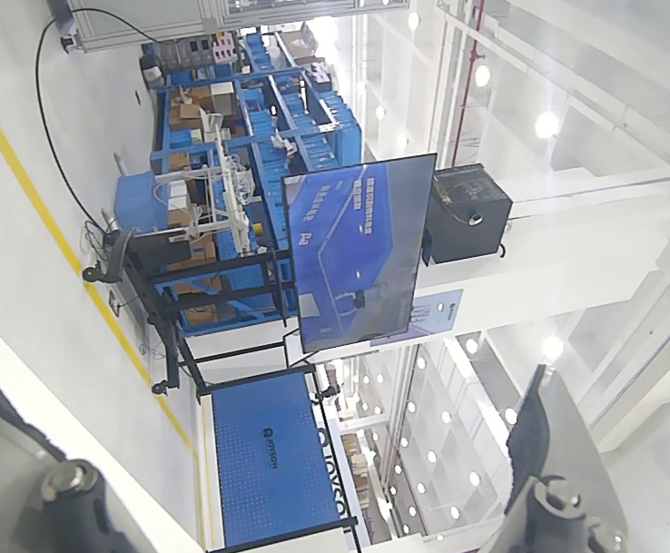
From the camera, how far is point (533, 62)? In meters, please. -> 4.769 meters
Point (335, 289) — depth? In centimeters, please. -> 287.1 centimeters
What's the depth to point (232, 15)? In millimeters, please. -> 3082 millimeters
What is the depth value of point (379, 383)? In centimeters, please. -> 616.7 centimeters
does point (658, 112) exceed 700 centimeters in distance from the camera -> no
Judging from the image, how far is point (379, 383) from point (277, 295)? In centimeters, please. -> 370.1 centimeters
